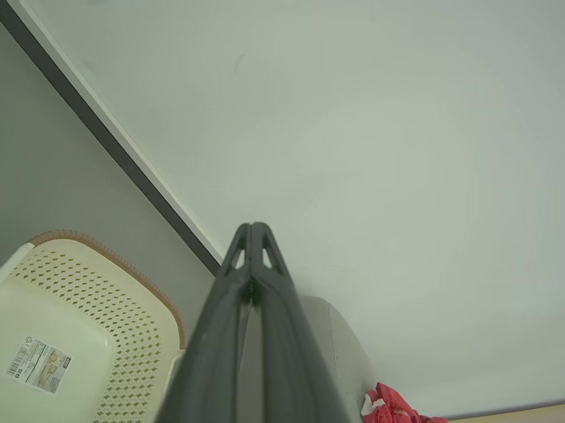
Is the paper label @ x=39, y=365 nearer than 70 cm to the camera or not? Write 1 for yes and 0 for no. 1
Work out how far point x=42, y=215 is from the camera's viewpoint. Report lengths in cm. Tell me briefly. The z-distance from the camera to point x=42, y=215 is 43 cm.
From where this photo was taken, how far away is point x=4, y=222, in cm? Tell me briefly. Along the camera's viewing axis, point x=4, y=222 is 38 cm out.
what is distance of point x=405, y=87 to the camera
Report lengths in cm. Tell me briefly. In camera coordinates, point x=405, y=87 has a depth of 54 cm.
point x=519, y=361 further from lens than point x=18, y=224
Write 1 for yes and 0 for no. 1
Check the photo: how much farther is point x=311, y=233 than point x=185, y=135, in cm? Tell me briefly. In this image, point x=311, y=233 is behind point x=185, y=135 by roughly 15 cm.
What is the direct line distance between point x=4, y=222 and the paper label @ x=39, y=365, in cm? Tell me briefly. The estimated distance from the paper label @ x=39, y=365 to point x=4, y=222 is 22 cm.
